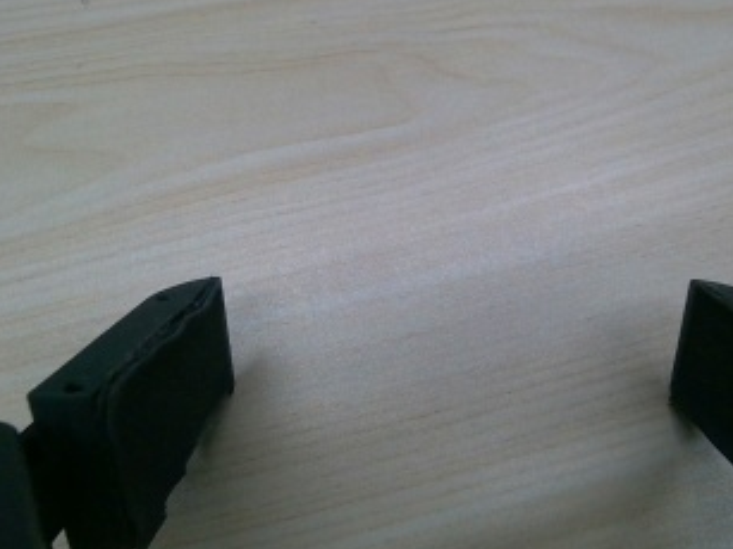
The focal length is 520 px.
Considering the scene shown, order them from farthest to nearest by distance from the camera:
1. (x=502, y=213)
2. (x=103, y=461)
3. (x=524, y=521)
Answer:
(x=502, y=213), (x=524, y=521), (x=103, y=461)

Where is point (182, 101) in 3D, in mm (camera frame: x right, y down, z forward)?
(-49, -46, 143)

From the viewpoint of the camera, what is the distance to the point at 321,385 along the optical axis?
0.342 ft

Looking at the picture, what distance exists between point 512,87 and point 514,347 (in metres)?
0.073

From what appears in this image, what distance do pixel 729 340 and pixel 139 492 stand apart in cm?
8.4

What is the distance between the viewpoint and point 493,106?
0.440ft

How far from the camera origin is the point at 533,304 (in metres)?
0.108

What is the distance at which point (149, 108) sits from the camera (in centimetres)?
14.2

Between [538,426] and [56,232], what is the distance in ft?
0.379

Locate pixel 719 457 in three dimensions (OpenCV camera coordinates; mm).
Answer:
(66, 34, 92)

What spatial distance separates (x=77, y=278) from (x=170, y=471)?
6.5 centimetres

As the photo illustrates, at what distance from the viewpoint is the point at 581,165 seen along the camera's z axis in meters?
0.123

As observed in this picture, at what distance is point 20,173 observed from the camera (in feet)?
0.444

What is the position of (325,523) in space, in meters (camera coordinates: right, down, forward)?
(-0.007, 0.045, 0.093)

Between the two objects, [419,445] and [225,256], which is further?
[225,256]

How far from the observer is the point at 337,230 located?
12.0 cm

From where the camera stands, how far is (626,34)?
0.469 ft

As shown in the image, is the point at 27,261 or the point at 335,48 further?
the point at 335,48

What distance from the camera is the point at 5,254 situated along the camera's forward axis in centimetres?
12.4

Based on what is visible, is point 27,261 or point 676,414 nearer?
point 676,414

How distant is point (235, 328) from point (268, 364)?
0.037ft

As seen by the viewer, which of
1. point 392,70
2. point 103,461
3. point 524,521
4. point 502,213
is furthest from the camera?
point 392,70

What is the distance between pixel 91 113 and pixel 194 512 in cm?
10.6
